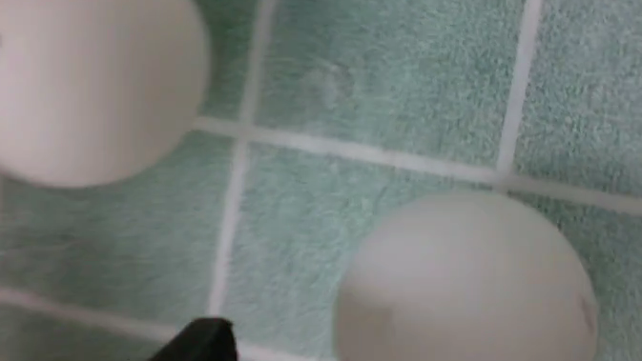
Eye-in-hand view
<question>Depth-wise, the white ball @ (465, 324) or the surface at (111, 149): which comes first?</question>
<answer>The white ball @ (465, 324).</answer>
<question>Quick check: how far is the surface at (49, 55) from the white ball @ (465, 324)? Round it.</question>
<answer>Approximately 7cm.</answer>
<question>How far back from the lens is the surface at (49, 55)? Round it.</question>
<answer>Approximately 13cm.</answer>
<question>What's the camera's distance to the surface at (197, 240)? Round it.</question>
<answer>Approximately 17cm.</answer>
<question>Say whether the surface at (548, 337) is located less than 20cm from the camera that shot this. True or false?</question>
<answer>True.</answer>
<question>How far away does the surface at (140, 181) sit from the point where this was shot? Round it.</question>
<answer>Approximately 17cm.</answer>
